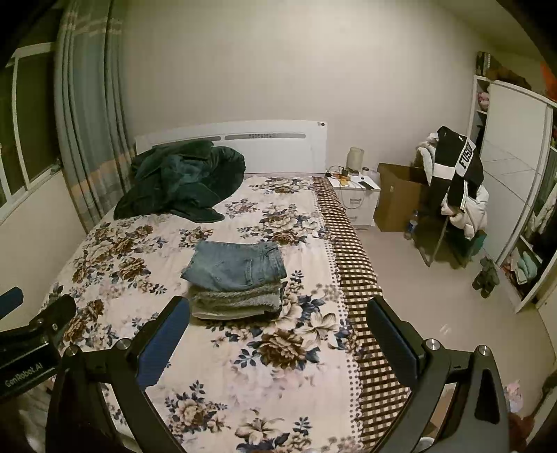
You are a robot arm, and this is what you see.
Question: Find the distance between the nightstand and the camera. Use centimeters.
Answer: The distance from the camera to the nightstand is 191.6 centimeters.

Question: Would the cardboard box be more than 100 centimeters from the camera in this shot?
Answer: yes

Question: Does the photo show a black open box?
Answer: no

Question: Am I right that point 214,286 is closer to the camera than point 146,280, or not?
Answer: yes

Question: Looking at this photo, what's the depth of point 329,358? Use centimeters.
Answer: Point 329,358 has a depth from the camera of 64.3 centimeters.

Question: Locate any jeans with one point.
Answer: 236,267

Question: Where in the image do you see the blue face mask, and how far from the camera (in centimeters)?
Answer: I can't find the blue face mask in this picture.

